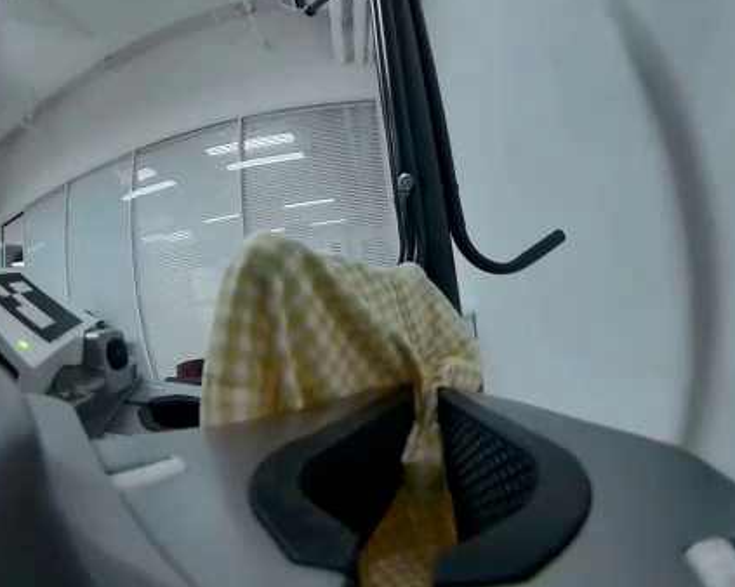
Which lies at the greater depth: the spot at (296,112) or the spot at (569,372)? The spot at (296,112).
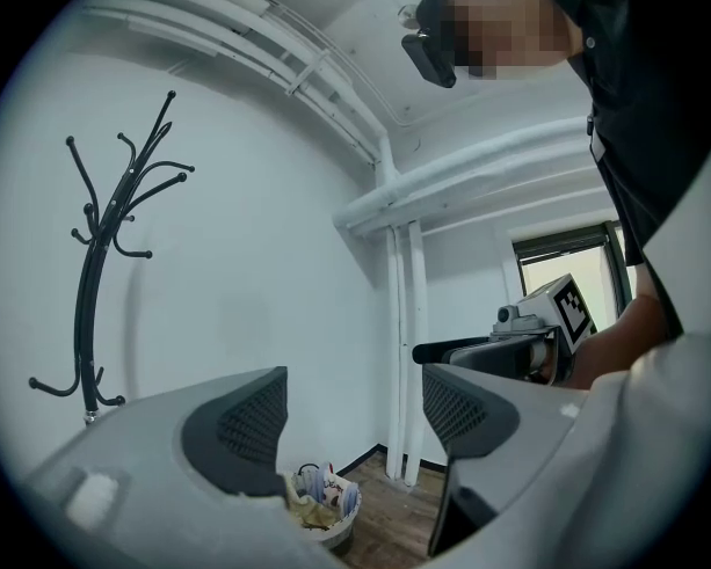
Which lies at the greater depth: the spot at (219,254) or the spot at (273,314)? The spot at (273,314).
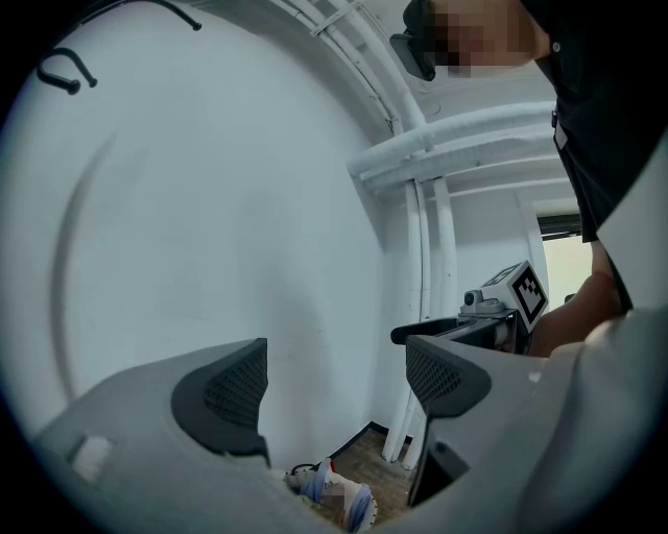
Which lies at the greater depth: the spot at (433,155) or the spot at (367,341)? The spot at (367,341).
